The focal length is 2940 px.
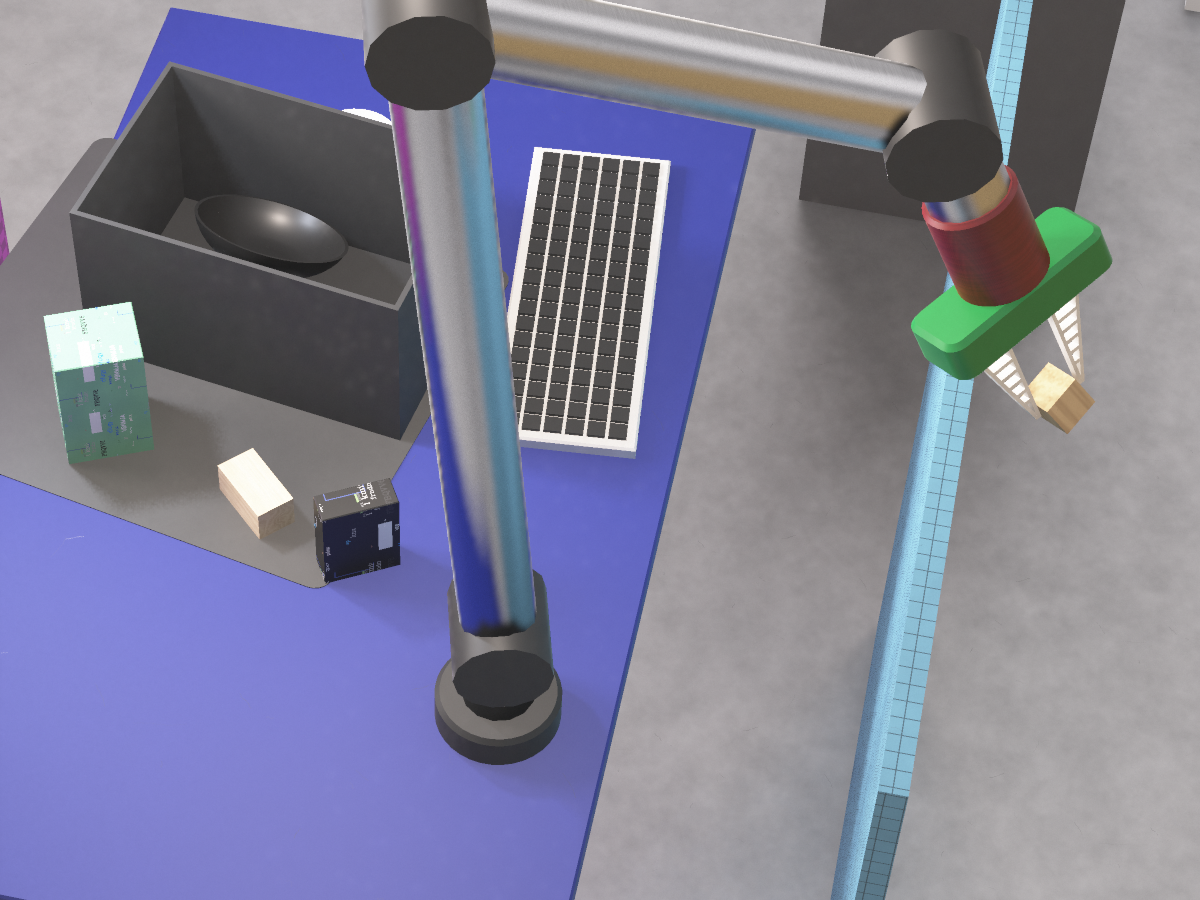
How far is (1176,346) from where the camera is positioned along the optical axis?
12.328 ft

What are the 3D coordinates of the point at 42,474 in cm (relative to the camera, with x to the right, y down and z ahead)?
(-47.9, 2.1, 252.4)

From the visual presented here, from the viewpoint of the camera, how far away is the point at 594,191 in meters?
2.74

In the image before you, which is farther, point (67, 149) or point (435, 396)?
point (67, 149)

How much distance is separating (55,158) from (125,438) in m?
1.44

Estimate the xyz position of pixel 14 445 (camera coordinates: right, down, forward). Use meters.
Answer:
(-0.507, -0.004, 2.543)

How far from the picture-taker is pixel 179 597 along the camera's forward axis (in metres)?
2.45

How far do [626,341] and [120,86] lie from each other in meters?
1.55

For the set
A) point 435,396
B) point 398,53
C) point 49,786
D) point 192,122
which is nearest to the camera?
point 398,53

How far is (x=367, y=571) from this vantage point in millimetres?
2470

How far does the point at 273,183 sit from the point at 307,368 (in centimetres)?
22.8

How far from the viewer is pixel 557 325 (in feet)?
8.66

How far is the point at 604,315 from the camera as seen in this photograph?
8.681 ft

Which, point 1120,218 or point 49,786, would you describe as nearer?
point 49,786

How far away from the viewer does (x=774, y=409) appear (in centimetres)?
366.2

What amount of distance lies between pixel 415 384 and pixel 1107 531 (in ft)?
4.20

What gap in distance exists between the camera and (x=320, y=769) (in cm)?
234.9
